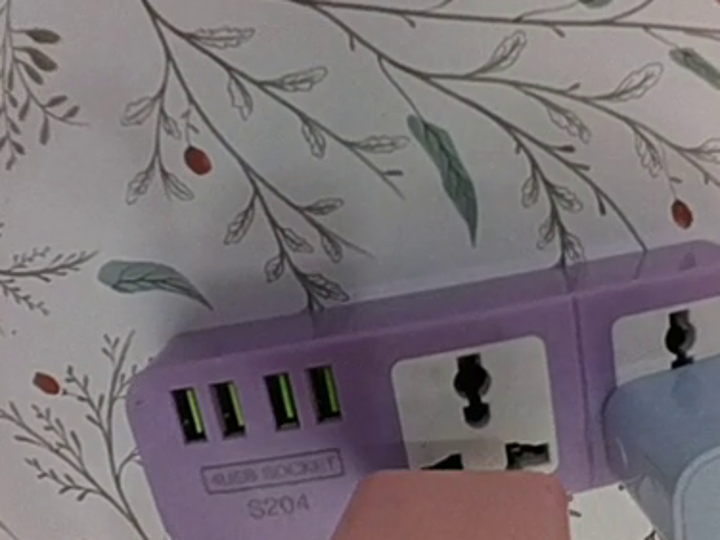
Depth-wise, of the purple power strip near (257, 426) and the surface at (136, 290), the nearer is the purple power strip near (257, 426).
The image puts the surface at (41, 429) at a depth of 175 millimeters.
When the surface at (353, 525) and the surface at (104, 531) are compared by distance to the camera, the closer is the surface at (353, 525).
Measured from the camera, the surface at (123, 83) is 160 millimeters away.
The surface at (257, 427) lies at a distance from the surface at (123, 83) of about 94 millimeters.
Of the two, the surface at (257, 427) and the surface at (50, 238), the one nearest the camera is the surface at (257, 427).
